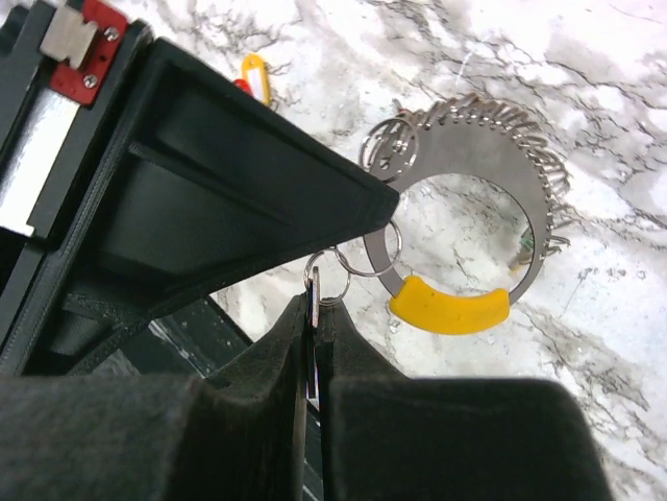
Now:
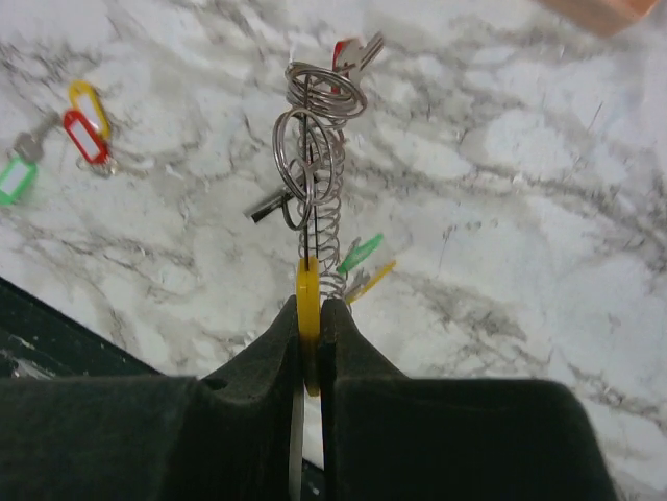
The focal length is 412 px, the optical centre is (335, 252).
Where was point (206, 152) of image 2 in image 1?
[354, 142]
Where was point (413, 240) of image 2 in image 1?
[544, 273]
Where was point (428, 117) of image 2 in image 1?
[595, 150]
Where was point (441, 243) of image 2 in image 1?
[574, 283]
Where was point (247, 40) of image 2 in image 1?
[423, 42]
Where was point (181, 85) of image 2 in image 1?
[347, 74]
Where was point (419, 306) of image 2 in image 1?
[533, 342]
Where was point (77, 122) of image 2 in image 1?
[243, 90]
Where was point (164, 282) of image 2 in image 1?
hidden
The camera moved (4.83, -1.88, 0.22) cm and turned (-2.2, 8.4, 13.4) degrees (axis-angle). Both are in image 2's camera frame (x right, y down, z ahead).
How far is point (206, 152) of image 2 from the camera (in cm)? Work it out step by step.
Same point in image 1: (354, 142)
Lens distortion: small
Without the rotation = (354, 142) rotated by (2.2, -8.4, -13.4) degrees = (265, 130)
Parallax in x = 265 - 206 = 59 px
Pixels from centre = 265 - 335 = -70 px
Depth = (focal length · move right - pixels from centre · move ahead) / parallax = (412 · 4.83 - (-70) · 0.22) / 59 = (1989.96 - (-15.4)) / 59 = 2005.36 / 59 = 34.0 cm
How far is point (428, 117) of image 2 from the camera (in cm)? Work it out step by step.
Same point in image 1: (595, 150)
Lens distortion: small
Without the rotation = (595, 150) rotated by (2.2, -8.4, -13.4) degrees = (491, 94)
Parallax in x = 491 - 428 = 63 px
Pixels from centre = 491 - 335 = 156 px
Depth = (focal length · move right - pixels from centre · move ahead) / parallax = (412 · 4.83 - 156 · 0.22) / 63 = (1989.96 - 34.32) / 63 = 1955.64 / 63 = 31.0 cm
